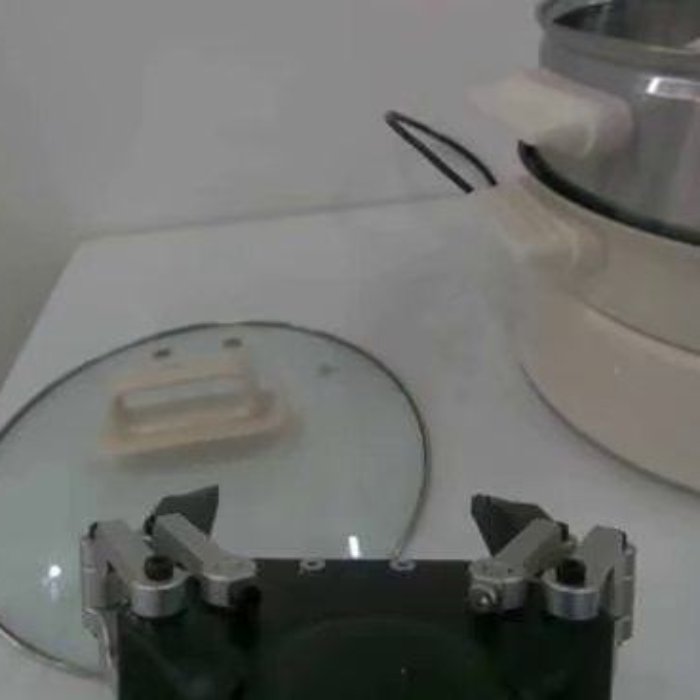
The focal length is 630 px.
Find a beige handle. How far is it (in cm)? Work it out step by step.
Location: (189, 402)
Opposite edges: (110, 413), (262, 389)
Apparent span = sqrt((262 - 110)**2 + (413 - 389)**2) = 154 px
Real span ~ 9.0 cm
Distance = focal length * real span / apparent span = 630 * 9.0 / 154 = 36.8 cm
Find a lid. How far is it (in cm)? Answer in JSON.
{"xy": [257, 409], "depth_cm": 37.3}
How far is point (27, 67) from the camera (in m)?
0.562
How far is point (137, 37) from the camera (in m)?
0.553
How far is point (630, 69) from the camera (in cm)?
27.0
